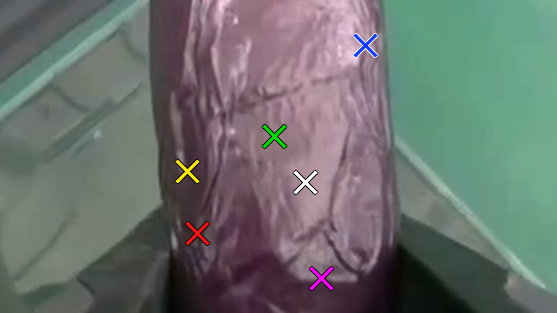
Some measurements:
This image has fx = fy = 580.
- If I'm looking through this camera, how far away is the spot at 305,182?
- approx. 8.0 cm
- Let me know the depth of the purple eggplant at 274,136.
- approx. 8.0 cm
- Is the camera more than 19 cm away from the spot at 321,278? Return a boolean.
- false
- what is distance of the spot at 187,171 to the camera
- approx. 8.1 cm
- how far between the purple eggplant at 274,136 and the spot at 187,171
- approx. 1.3 cm
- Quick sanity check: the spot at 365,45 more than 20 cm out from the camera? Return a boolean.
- false
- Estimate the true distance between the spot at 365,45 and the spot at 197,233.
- approx. 3.6 cm
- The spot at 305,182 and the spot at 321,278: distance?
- approx. 1.3 cm
